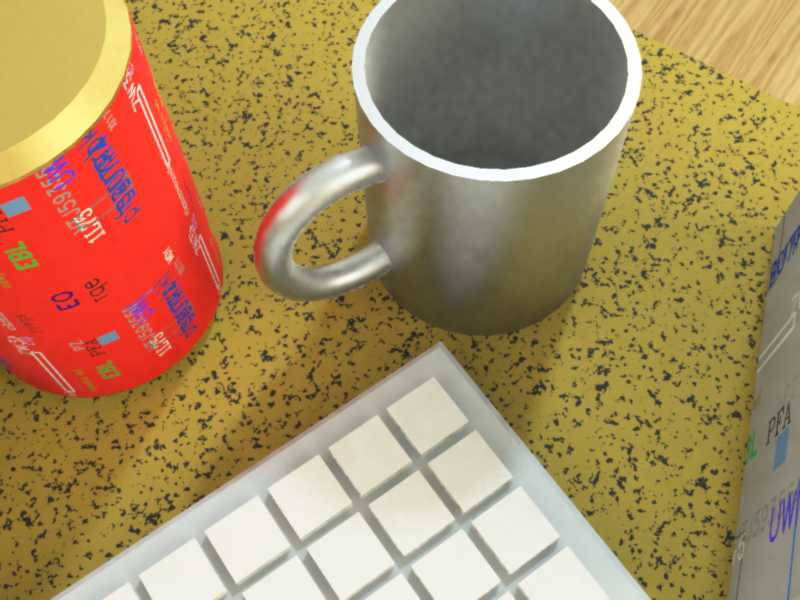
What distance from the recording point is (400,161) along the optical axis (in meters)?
0.22

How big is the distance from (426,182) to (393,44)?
0.05 meters

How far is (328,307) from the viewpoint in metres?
0.29

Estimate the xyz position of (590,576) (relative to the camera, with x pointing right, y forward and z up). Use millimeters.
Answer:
(47, 230, -69)

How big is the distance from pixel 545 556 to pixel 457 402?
0.154 ft

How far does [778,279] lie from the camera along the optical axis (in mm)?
274

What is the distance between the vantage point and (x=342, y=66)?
331 mm

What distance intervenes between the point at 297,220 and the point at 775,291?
0.478 ft

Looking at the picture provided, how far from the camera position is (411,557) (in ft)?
0.78

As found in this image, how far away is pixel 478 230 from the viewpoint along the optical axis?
22.7 cm

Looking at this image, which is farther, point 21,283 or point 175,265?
point 175,265

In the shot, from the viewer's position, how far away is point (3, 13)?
0.20 metres

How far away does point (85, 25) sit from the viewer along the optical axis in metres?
0.19

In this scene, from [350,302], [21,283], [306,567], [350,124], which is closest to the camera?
[21,283]

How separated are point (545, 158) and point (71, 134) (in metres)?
0.16

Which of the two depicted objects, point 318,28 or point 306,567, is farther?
point 318,28

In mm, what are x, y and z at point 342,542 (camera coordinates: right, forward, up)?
(-15, 235, -62)

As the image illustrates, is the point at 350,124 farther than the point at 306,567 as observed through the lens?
Yes

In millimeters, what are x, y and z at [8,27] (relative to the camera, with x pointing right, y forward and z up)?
(-82, 194, 57)

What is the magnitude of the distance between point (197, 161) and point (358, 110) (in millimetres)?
105

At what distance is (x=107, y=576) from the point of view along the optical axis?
0.24m

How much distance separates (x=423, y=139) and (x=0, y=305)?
138mm

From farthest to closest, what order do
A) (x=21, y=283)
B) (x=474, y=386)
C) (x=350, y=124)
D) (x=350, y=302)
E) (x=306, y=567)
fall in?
(x=350, y=124) → (x=350, y=302) → (x=474, y=386) → (x=306, y=567) → (x=21, y=283)
